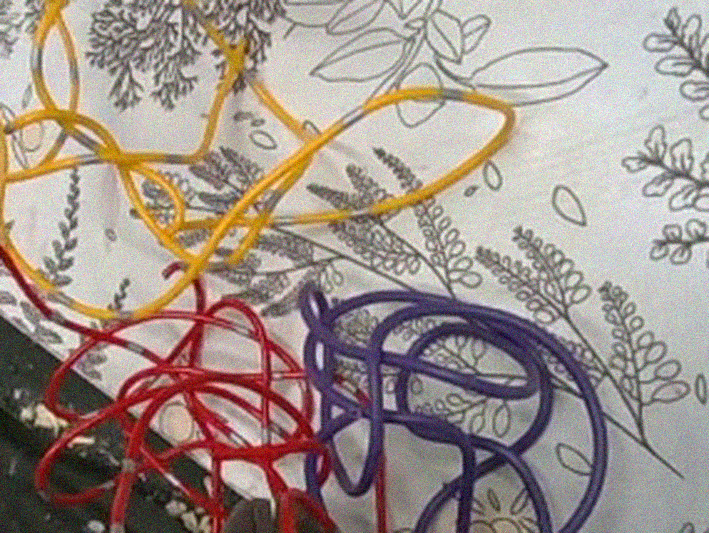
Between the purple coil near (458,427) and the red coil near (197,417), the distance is 52 mm.
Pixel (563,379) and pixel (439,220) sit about 32 mm from each other.
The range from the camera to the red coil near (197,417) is 177 mm.
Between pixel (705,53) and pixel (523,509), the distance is 68 mm.
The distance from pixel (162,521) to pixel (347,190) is 77 mm.
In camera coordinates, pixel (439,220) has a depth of 158 mm.
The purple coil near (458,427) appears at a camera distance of 151 mm.
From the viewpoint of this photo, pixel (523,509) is 144 mm away.
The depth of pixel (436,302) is 154 mm.
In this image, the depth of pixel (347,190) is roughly 167 mm.
